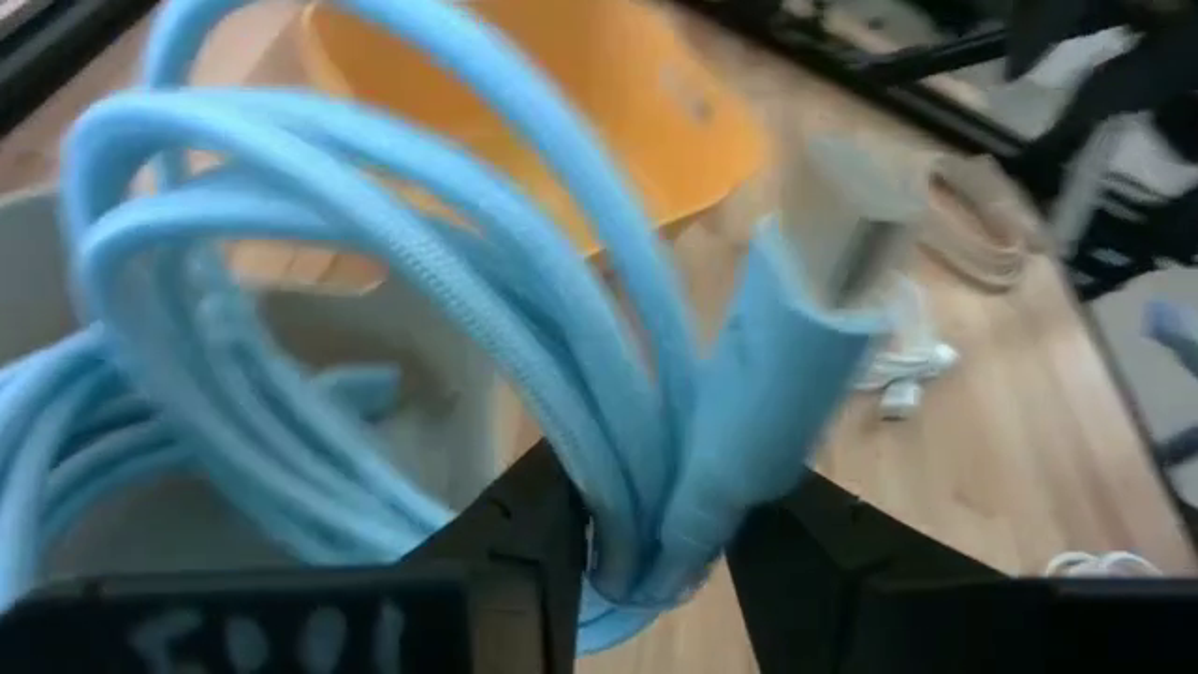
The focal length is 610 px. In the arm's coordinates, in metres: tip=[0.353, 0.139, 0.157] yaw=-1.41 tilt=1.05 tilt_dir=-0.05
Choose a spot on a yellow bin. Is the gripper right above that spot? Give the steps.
Yellow bin: at (680, 131)
Going straight down, the gripper lands at: (493, 635)
Offset right in the image ≈ 0.073 m
Offset up in the image ≈ 0.280 m
Image right, in the arm's axes = (cos(yaw), sin(yaw)) = (cos(-1.41), sin(-1.41)) = (0.160, -0.987)
Image up, in the arm's axes = (-sin(yaw), cos(yaw)) = (0.987, 0.160)
Move = offset right × image right + offset up × image up = 0.073 × (0.160, -0.987) + 0.280 × (0.987, 0.160) = (0.288, -0.027) m
Target = tip + move = (0.353, 0.139) + (0.288, -0.027) = (0.641, 0.112) m
Length of the move = √(0.288² + (-0.027)²) = 0.289 m
Lined up (within 0.02 m)? 0.289 ≥ 0.02, so no
